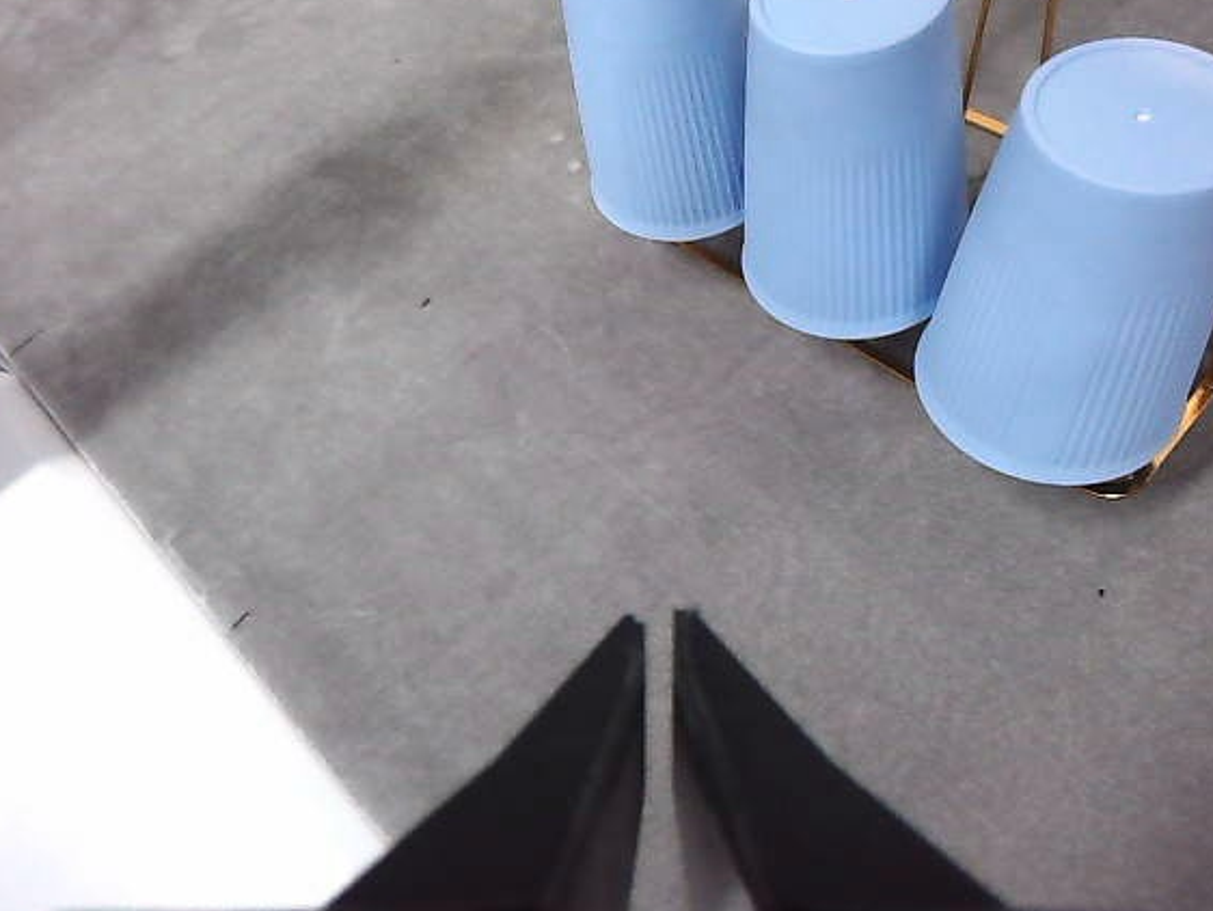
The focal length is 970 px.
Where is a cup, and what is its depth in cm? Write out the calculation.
Position in the image: (1071, 329)
Endpoints: (1013, 473), (1184, 46)
Span in the image = sqrt((1184 - 1013)^2 + (473 - 46)^2) = 460 px
Actual span ≈ 12.3 cm
Depth = focal length * actual span / span in the image = 970 * 12.3 / 460 = 25.9 cm
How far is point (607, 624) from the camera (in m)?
0.348
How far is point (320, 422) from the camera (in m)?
0.424
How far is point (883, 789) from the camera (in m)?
0.302
